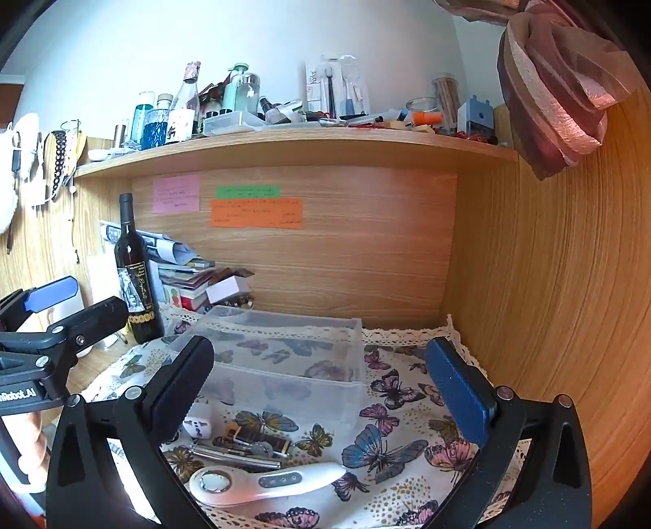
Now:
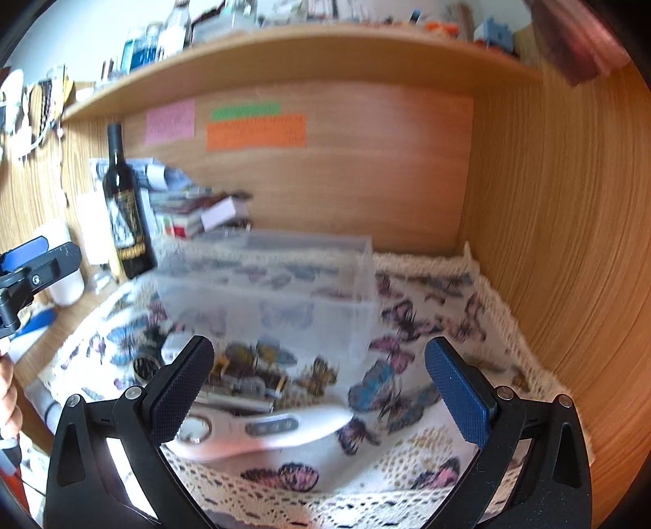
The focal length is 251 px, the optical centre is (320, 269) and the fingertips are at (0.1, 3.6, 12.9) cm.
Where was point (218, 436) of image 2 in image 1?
[236, 488]
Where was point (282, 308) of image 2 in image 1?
[282, 382]
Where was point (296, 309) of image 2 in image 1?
[295, 384]
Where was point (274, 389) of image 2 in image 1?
[280, 451]
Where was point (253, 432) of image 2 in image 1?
[265, 484]
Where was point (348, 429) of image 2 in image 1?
[342, 481]
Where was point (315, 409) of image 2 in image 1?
[315, 467]
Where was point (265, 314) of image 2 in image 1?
[267, 387]
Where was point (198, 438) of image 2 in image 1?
[219, 490]
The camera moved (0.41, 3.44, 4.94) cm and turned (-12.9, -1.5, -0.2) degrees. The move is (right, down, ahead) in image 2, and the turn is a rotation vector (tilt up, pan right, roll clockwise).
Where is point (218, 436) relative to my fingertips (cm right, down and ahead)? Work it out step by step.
Same point in image 1: (236, 488)
Lens distortion: too large to triangulate
Depth ≈ 14.2 cm
Right of the camera ≈ -7.5 cm
Down from the camera ≈ 12.2 cm
From the fingertips = (right, down, depth) - fingertips = (-7.5, 12.2, 14.2) - (0.1, 3.6, 12.9) = (-7.6, 8.6, 1.3) cm
Between the fingers? no
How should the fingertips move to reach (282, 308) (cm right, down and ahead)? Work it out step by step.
Same point in image 1: (282, 382)
Lens distortion: too large to triangulate
Depth ≈ 23.4 cm
Right of the camera = (x - centre x) * depth / focal length = (282 - 320) * 23.4 / 251 = -3.5 cm
Down from the camera = (y - centre y) * depth / focal length = (308 - 269) * 23.4 / 251 = 3.6 cm
From the fingertips = (right, down, depth) - fingertips = (-3.5, 3.6, 23.4) - (0.1, 3.6, 12.9) = (-3.6, 0.0, 10.5) cm
Between the fingers? no
